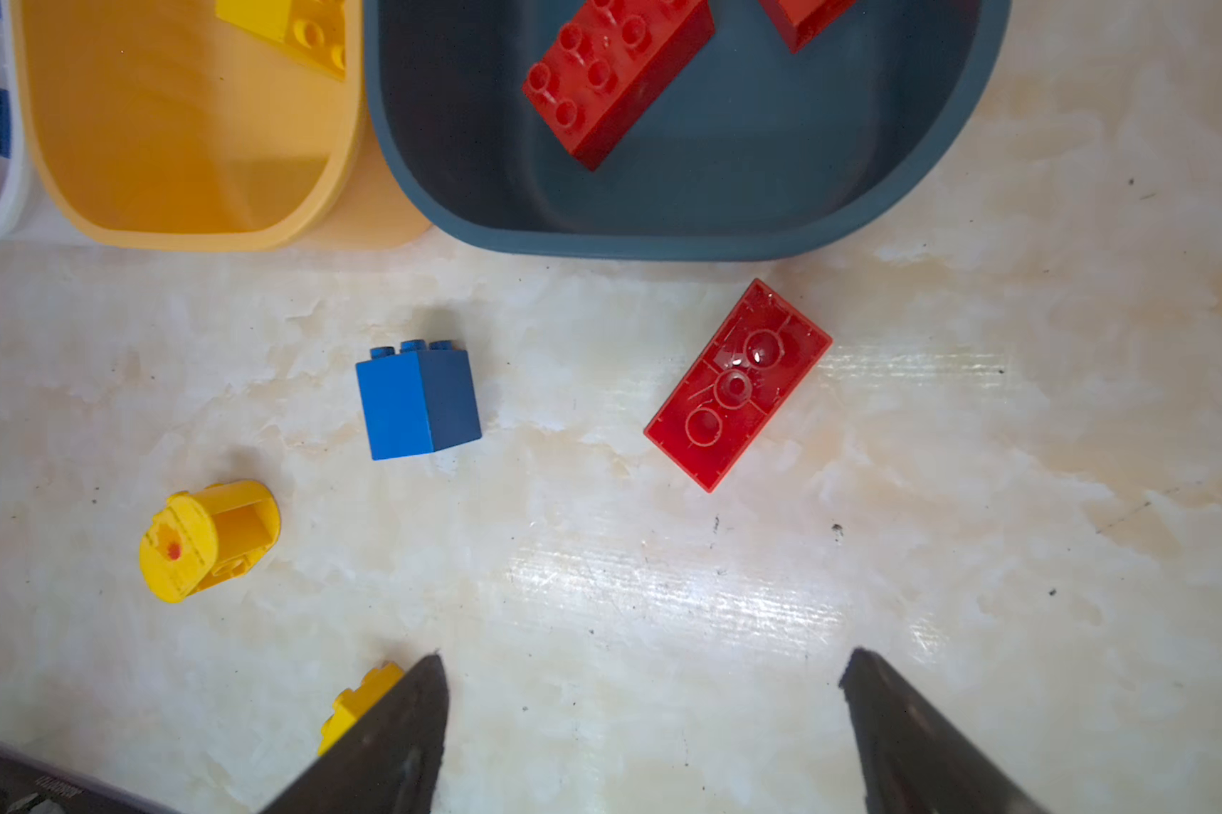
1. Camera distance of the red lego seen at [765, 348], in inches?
6.3
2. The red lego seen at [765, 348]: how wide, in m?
0.031
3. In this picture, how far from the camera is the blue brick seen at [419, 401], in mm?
188
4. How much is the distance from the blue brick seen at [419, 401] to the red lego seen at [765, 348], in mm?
134
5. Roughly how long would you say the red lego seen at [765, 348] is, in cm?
6.4
